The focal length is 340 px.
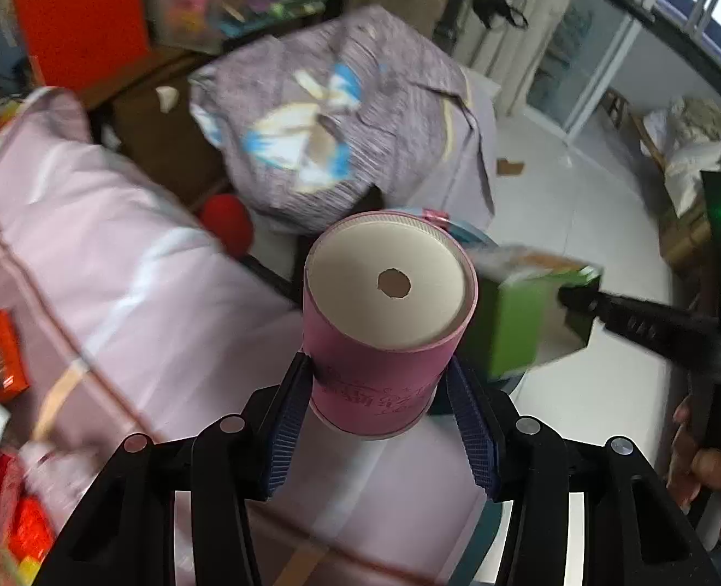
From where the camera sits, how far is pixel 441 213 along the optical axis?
36.9cm

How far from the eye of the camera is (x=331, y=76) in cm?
31.6

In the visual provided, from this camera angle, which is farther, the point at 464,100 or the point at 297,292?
the point at 297,292

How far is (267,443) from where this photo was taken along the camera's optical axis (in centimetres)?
7.3

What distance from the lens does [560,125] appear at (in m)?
1.315

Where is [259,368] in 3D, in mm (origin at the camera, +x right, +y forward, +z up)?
(-62, 198, -47)

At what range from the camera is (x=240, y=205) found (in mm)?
738

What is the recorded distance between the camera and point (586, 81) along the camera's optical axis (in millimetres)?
1068

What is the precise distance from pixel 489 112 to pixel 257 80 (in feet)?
1.282

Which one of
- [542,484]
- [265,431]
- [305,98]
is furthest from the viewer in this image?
[305,98]

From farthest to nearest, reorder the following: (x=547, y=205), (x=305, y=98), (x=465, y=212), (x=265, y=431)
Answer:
(x=547, y=205), (x=465, y=212), (x=305, y=98), (x=265, y=431)

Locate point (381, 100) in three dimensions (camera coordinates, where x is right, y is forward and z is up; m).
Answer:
(0.024, 0.368, 0.238)

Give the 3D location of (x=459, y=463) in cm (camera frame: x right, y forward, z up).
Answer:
(6.2, 19.2, -11.2)

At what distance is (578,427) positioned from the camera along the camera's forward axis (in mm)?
705

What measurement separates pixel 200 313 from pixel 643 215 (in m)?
1.864

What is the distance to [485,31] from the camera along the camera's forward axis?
0.955m

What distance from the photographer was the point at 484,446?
0.074m

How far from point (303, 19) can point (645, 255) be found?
60.17 inches

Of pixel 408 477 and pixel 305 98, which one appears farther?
pixel 305 98

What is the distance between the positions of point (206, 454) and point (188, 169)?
0.680 meters

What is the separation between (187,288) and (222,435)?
169mm

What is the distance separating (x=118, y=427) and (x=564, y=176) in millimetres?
1570

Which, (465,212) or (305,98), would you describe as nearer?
(305,98)
